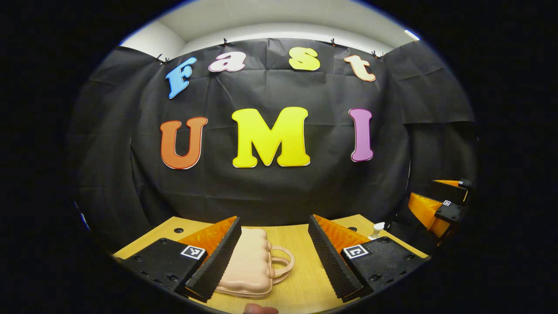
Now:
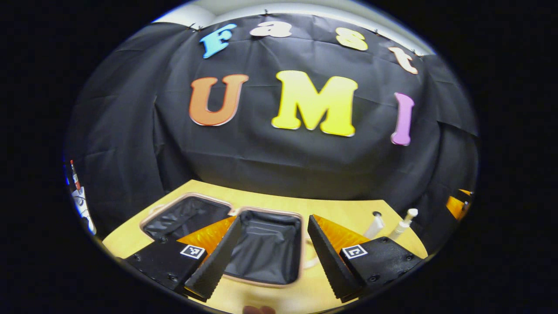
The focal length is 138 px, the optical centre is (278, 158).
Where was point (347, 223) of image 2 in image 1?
hidden
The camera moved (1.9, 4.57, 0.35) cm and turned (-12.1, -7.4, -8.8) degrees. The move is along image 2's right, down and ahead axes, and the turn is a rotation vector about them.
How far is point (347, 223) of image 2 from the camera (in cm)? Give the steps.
Match in image 1: hidden, so can't triangulate
Depth: about 43.2 cm
